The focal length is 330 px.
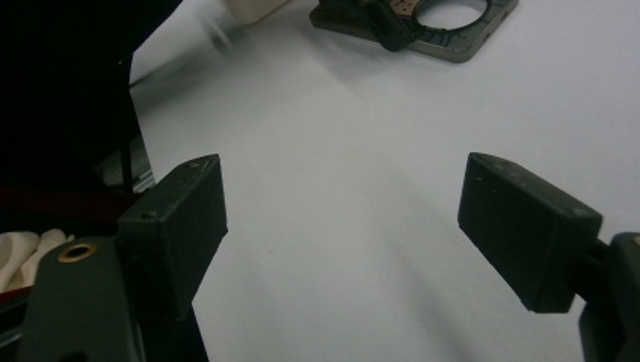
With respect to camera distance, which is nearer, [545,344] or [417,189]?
[545,344]

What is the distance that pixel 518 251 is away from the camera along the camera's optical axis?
0.264 ft

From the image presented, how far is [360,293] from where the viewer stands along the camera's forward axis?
166 mm

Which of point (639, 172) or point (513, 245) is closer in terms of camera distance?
point (513, 245)

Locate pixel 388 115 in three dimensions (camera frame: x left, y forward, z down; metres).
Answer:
(-0.047, 0.225, -0.045)

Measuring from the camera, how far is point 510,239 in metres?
0.083

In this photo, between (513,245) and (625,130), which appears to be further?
(625,130)

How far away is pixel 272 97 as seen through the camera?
28.1 cm

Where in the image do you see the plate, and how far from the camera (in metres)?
[455,33], 0.231 metres

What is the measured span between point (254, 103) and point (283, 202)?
0.371 ft

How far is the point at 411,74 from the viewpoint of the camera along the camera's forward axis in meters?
0.239

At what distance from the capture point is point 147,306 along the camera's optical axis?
71 mm

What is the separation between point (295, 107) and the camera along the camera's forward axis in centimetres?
26.4

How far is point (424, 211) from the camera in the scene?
179 mm

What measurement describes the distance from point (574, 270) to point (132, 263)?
0.311 ft

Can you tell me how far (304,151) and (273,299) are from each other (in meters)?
0.103

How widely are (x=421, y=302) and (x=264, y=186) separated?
0.126m

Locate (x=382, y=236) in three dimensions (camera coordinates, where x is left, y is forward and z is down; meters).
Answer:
(-0.034, 0.179, 0.030)
